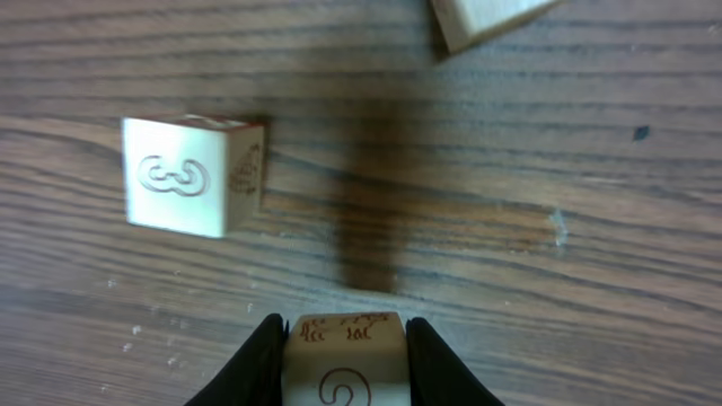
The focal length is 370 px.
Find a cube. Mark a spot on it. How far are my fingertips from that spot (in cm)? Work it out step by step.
Where the fingertips would meet: pixel (356, 335), depth ≈ 9.5 cm
Cube: pixel (192, 153), depth ≈ 9.9 cm
Ahead = object depth - fingertip depth = 9.9 - 9.5 = 0.4 cm
Right of the fingertips ≈ -4.4 cm
Down from the fingertips ≈ -4.8 cm
Distance = √(ahead² + right² + down²) = √(0.4² + (-4.4)² + (-4.8)²) = 6.5 cm
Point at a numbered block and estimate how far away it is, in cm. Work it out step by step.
Position in the image: (344, 351)
Edge pixels: (283, 359), (407, 359)
Size in pixels = 407 - 283 = 124 px
True size ≈ 2.7 cm
Distance from the camera = focal length · true size / size in pixels = 370 · 2.7 / 124 = 8.1 cm
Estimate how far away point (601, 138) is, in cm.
11.5
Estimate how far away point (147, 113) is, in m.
0.13
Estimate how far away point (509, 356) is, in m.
0.14
